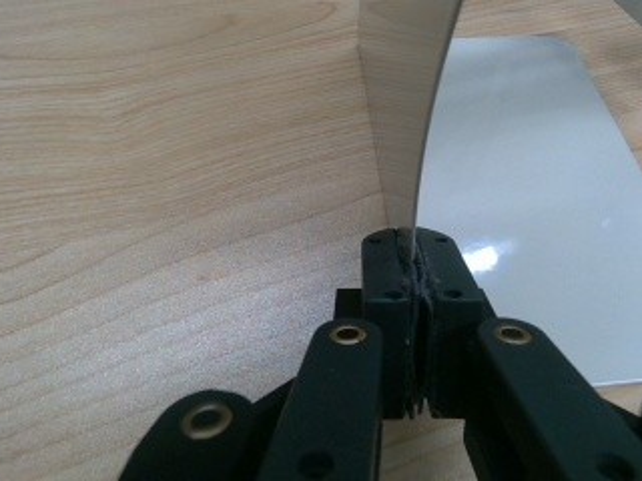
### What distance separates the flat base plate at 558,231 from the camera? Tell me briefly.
Roughly 4.8 inches from the viewpoint.

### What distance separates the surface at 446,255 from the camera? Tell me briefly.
Roughly 3.4 inches from the viewpoint.

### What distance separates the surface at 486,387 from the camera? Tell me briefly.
Roughly 2.5 inches from the viewpoint.

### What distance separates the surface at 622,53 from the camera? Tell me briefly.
Roughly 6.5 inches from the viewpoint.

